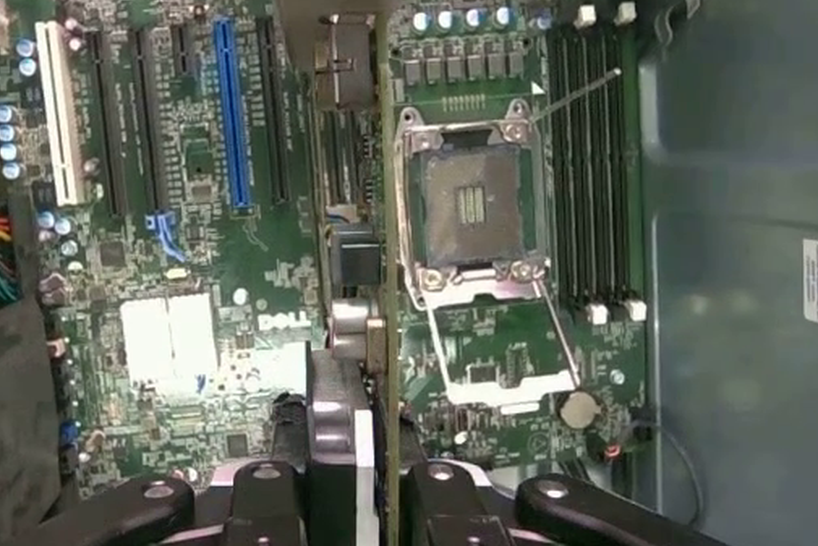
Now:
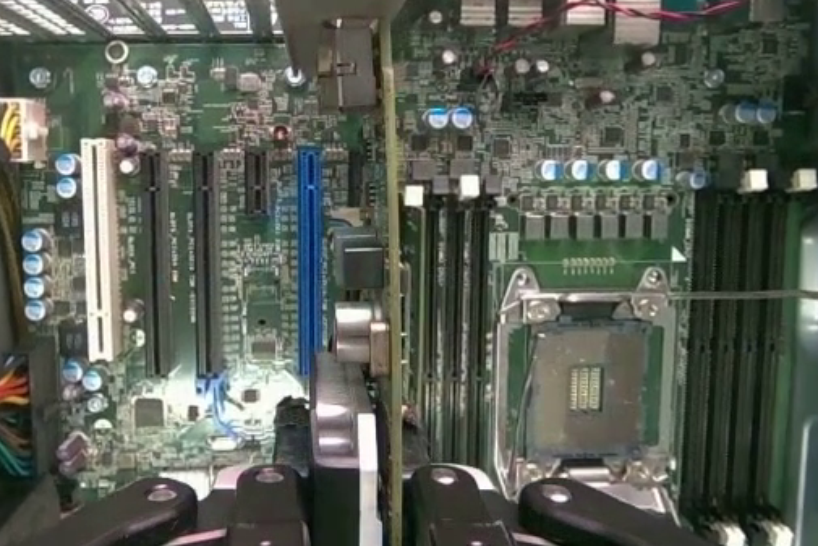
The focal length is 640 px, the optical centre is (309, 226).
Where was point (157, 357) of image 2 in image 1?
[114, 201]
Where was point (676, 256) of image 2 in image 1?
[536, 90]
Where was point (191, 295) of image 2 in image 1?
[138, 151]
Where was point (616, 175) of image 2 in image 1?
[476, 22]
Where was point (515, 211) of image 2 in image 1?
[398, 61]
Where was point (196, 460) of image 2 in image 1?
[155, 290]
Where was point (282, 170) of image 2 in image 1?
[204, 42]
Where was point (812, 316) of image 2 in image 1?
[651, 131]
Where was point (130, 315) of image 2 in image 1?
[89, 169]
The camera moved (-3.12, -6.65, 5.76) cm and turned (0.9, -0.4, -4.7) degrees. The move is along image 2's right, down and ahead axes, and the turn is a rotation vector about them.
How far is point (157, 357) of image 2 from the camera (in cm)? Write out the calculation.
Match in image 1: (114, 201)
Lens distortion: small
Without the rotation = (114, 201) rotated by (-0.9, 0.4, 4.7) degrees = (121, 195)
Shift in y = 195 - 357 = -162 px
Pixels from centre = 195 - 226 = -31 px
Depth = (focal length * move down - pixels from centre * move ahead) / shift = (640 * (-6.65) - (-31) * 5.76) / (-162) = (-4256 - (-178.56)) / (-162) = -4077.44 / (-162) = 25.2 cm
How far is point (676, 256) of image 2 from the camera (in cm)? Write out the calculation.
Match in image 1: (536, 90)
Lens distortion: small
Without the rotation = (536, 90) rotated by (-0.9, 0.4, 4.7) degrees = (550, 119)
Shift in y = 119 - 256 = -137 px
Pixels from centre = 119 - 226 = -107 px
Depth = (focal length * move down - pixels from centre * move ahead) / shift = (640 * (-6.65) - (-107) * 5.76) / (-137) = (-4256 - (-616.32)) / (-137) = -3639.68 / (-137) = 26.6 cm
